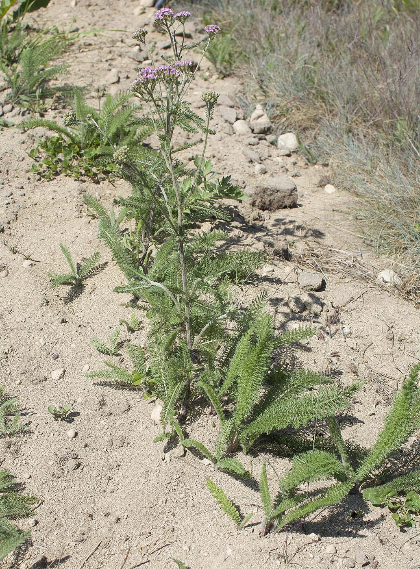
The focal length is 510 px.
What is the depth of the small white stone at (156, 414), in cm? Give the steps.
Endpoints: (158, 403), (156, 424)
Actual size ≈ 10.6 cm
Apparent size = √((158 - 156)² + (424 - 403)²) = 21 px
Depth = focal length · actual size / apparent size = 510 · 10.6 / 21 = 257.4 cm
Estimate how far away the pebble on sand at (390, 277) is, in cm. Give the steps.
Endpoints: (377, 274), (401, 283)
Actual size ≈ 16.7 cm
Apparent size = √((401 - 377)² + (283 - 274)²) = 26 px
Depth = focal length · actual size / apparent size = 510 · 16.7 / 26 = 327.6 cm
